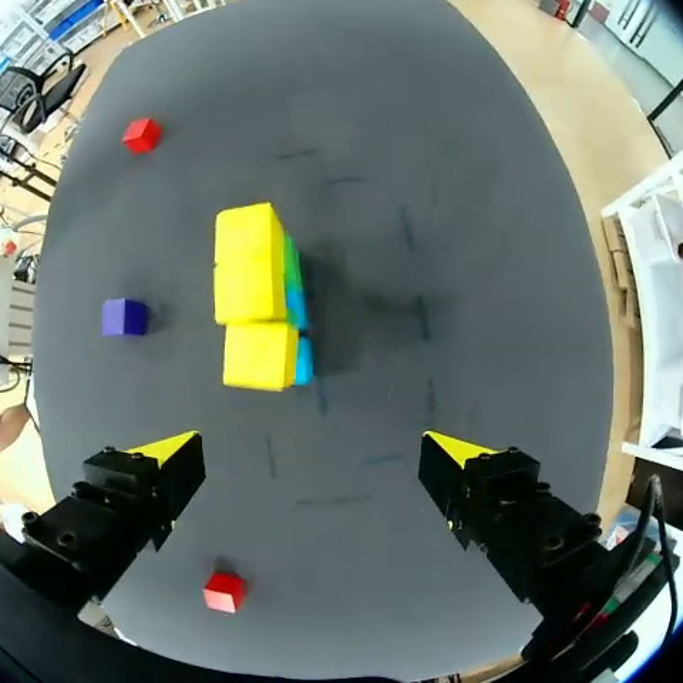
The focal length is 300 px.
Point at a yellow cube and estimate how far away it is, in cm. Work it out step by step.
Position in the image: (261, 349)
Edges: (258, 388), (262, 324)
Size in pixels = √((262 - 258)² + (388 - 324)²) = 64 px
Actual size ≈ 3.0 cm
Depth = focal length × actual size / size in pixels = 300 × 3.0 / 64 = 14.1 cm
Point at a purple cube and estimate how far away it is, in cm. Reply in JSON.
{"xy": [124, 316], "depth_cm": 21.4}
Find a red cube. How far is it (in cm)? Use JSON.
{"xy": [144, 134], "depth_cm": 23.7}
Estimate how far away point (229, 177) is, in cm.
24.6
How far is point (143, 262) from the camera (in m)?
0.248
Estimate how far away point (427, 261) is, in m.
0.223
